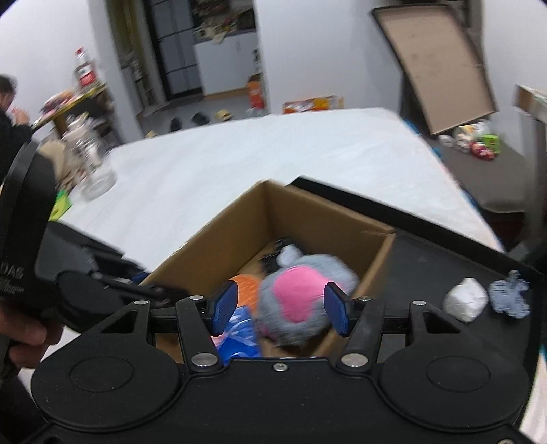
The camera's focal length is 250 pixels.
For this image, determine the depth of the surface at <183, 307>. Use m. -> Around 0.086 metres.
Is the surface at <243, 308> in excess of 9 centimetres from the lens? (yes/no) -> Yes.
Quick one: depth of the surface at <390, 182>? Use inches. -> The camera is 16.6 inches from the surface at <390, 182>.
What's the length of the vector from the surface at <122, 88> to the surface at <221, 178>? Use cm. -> About 175.9 centimetres apart.
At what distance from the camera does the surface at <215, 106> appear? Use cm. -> I'd say 237.3 centimetres.
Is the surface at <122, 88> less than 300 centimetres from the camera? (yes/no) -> Yes.
